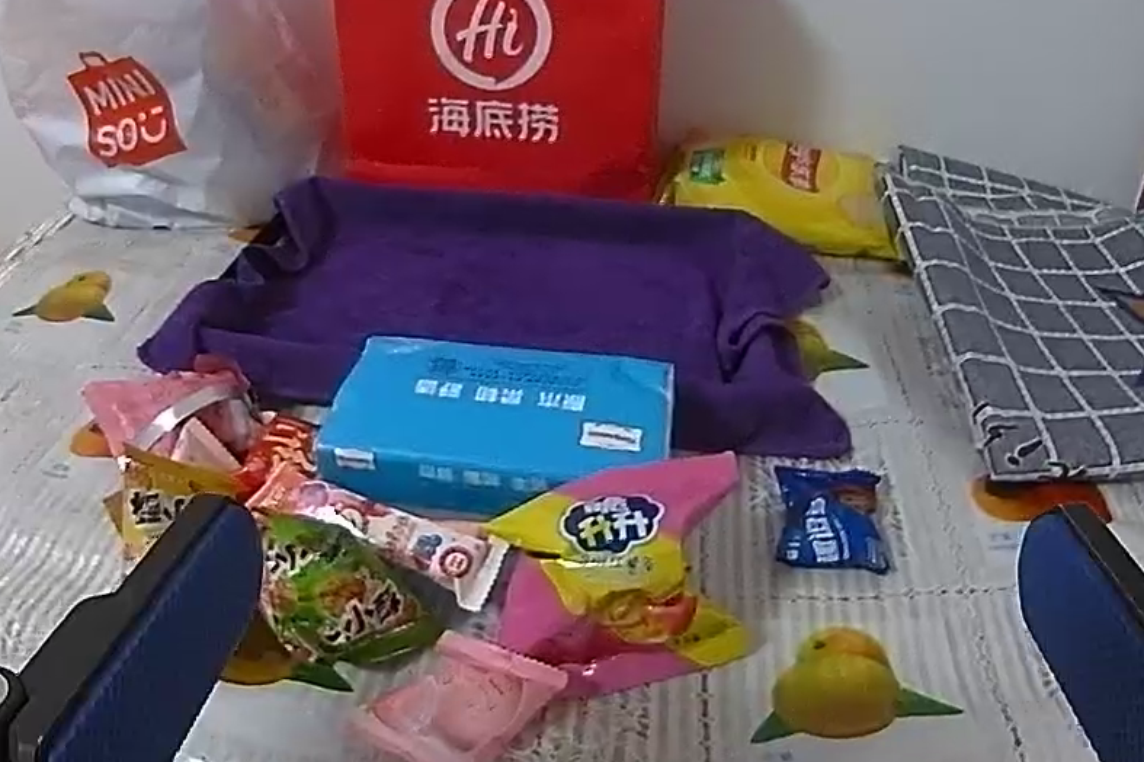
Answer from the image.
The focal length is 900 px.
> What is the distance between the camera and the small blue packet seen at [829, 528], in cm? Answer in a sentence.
From the lens, the small blue packet seen at [829, 528] is about 38.7 cm away.
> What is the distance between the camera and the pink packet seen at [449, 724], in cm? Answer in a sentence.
From the lens, the pink packet seen at [449, 724] is about 27.7 cm away.
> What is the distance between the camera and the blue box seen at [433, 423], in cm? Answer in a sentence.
From the lens, the blue box seen at [433, 423] is about 37.7 cm away.
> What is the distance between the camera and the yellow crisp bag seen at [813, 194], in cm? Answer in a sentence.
From the lens, the yellow crisp bag seen at [813, 194] is about 64.9 cm away.
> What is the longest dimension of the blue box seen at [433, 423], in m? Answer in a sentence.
At full length, the blue box seen at [433, 423] measures close to 0.152 m.
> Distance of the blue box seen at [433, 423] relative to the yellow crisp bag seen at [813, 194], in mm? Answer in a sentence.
From the yellow crisp bag seen at [813, 194] to the blue box seen at [433, 423] it is 366 mm.
